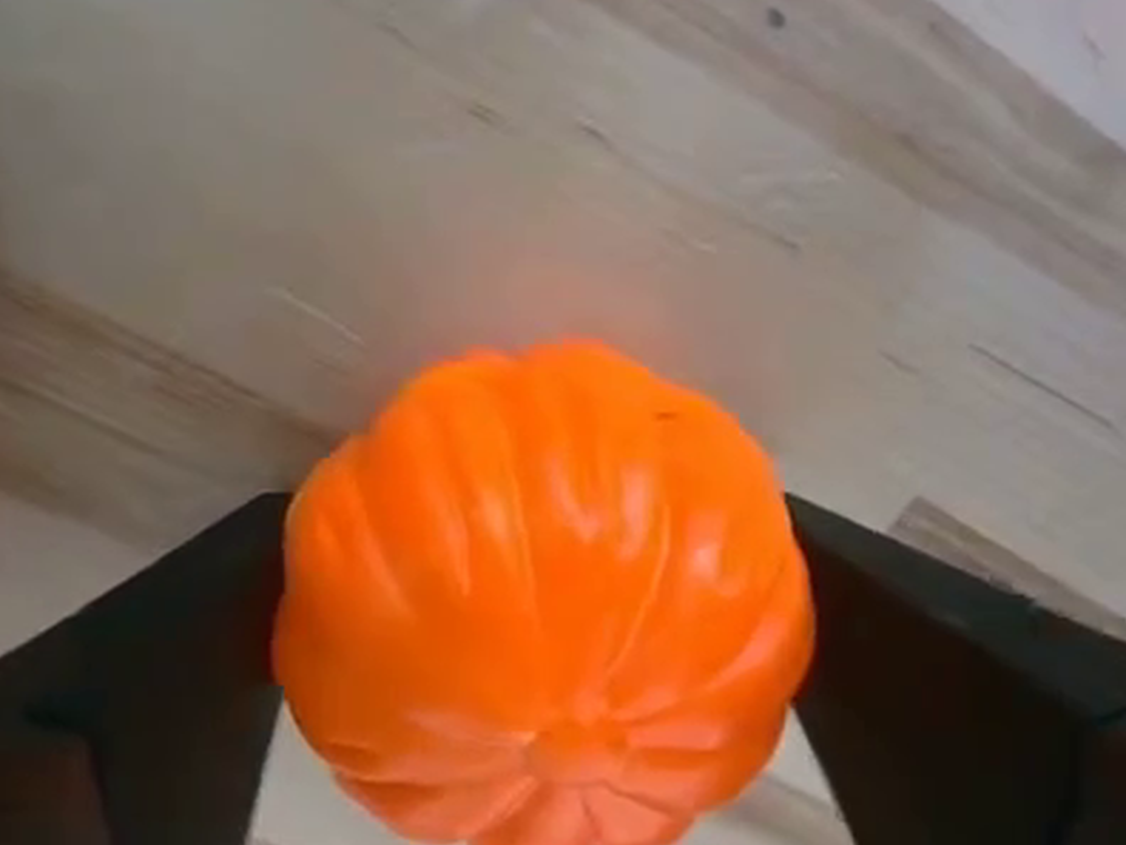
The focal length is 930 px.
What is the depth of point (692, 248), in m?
0.10
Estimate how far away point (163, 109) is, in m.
0.10
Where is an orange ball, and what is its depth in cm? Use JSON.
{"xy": [544, 618], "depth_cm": 7.7}
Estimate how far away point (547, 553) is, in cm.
7.8
